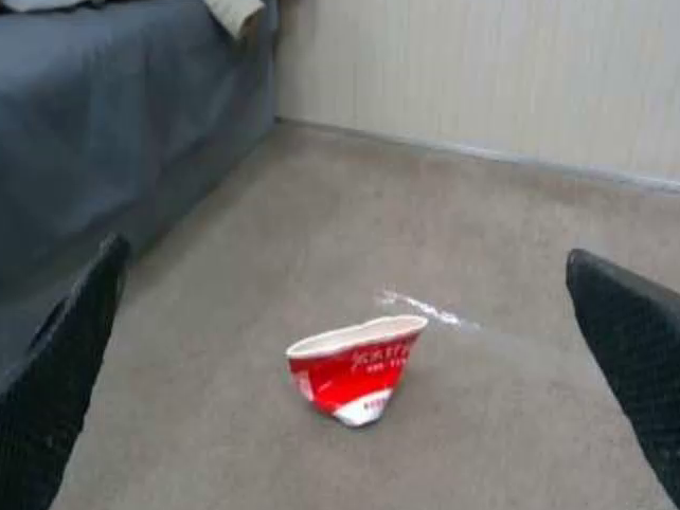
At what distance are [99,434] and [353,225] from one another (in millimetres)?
491

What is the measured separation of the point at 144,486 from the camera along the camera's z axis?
54.3 centimetres

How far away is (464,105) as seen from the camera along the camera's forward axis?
1087 mm

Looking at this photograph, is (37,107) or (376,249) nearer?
(37,107)

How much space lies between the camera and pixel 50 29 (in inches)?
27.62

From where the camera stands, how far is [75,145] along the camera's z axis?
64.9cm

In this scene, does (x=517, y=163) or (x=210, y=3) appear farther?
(x=517, y=163)

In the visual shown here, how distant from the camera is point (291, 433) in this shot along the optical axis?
1.957 ft

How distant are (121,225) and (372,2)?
61.2 cm

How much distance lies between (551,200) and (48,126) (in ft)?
2.724

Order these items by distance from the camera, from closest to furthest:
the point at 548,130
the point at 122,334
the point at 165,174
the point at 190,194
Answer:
the point at 122,334 → the point at 165,174 → the point at 190,194 → the point at 548,130

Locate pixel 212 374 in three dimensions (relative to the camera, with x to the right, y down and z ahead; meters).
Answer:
(-0.166, 0.117, 0.661)

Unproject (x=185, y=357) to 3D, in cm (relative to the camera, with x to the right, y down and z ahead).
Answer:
(-20.8, 10.4, 68.5)

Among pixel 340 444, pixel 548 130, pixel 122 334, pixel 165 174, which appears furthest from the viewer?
pixel 548 130

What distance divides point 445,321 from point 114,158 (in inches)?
19.38

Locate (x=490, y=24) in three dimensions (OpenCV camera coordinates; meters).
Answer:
(0.286, -0.328, 1.014)

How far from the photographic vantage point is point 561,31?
97.6cm

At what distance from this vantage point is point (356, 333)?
0.580 metres

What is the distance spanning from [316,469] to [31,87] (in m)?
0.470

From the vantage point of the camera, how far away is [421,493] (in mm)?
541

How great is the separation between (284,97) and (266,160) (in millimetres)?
175

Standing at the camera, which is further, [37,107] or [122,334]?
[122,334]

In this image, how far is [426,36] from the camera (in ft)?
3.491
